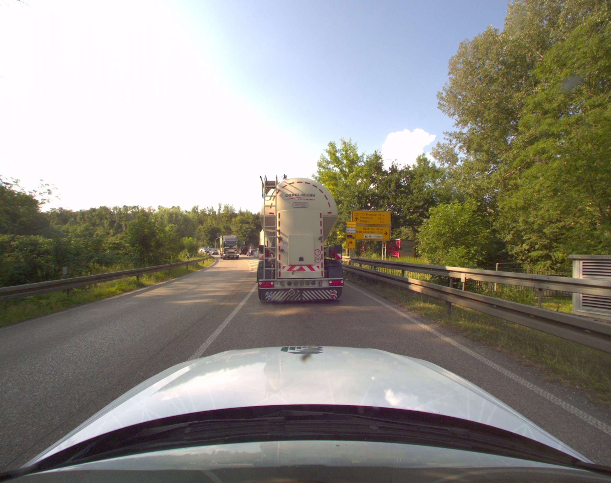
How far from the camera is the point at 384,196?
25.6 m

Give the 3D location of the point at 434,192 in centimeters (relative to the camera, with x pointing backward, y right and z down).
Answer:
(-2679, 1331, -496)

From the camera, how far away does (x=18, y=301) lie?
6701 millimetres

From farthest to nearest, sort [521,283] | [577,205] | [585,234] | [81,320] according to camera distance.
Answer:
1. [577,205]
2. [585,234]
3. [521,283]
4. [81,320]

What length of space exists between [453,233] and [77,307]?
55.0 feet

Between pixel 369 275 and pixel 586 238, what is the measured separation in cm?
741

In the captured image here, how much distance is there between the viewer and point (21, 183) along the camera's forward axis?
16454 millimetres

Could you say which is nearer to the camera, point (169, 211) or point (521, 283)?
point (521, 283)

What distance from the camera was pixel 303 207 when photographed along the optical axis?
7571 millimetres

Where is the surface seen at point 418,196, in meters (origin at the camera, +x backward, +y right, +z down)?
(-24.04, 10.43, -4.08)

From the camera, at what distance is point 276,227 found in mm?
7769

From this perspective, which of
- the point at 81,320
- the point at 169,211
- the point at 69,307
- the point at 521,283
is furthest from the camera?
the point at 169,211

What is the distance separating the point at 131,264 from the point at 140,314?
33.9ft

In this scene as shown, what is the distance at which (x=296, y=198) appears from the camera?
300 inches

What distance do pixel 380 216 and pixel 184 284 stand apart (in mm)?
13087

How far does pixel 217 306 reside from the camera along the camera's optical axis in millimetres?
6814

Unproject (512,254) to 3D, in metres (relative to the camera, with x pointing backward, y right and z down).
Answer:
(-22.25, 17.65, 1.07)

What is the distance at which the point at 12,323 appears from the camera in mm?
5508

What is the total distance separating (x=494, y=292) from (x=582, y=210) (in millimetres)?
5466

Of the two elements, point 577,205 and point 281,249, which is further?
point 577,205

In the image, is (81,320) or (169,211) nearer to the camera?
(81,320)

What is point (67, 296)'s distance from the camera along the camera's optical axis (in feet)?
25.4

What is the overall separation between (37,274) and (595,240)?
28597 mm
